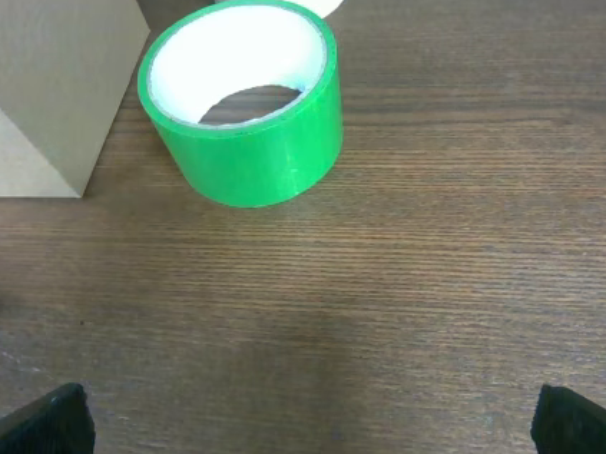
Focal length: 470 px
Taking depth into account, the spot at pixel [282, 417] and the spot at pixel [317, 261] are 2.6 inches apart.
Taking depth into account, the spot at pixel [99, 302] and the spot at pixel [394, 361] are 5.2 inches apart.
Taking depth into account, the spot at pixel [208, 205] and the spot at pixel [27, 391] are 4.4 inches apart.
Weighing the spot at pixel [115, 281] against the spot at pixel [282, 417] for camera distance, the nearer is the spot at pixel [282, 417].
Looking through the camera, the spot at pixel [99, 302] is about 8.3 inches away.
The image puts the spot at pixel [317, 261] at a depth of 8.1 inches.
